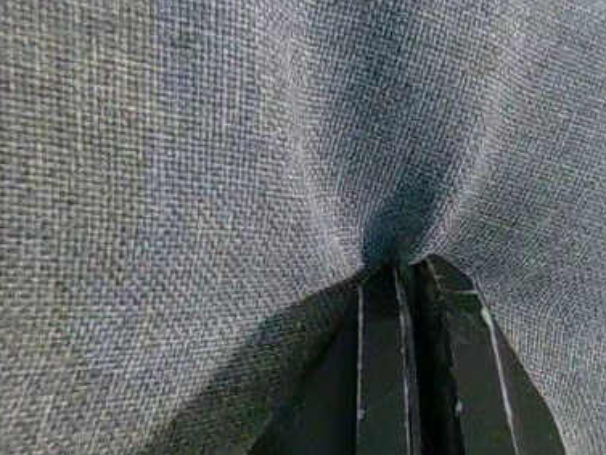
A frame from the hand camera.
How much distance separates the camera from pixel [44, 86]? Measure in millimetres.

66 millimetres

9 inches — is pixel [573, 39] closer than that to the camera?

yes

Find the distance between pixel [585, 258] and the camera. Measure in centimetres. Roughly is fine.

11 centimetres

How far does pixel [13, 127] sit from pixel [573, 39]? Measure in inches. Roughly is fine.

3 inches

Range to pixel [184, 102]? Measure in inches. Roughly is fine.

3 inches

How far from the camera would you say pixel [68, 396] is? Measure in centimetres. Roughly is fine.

7 centimetres

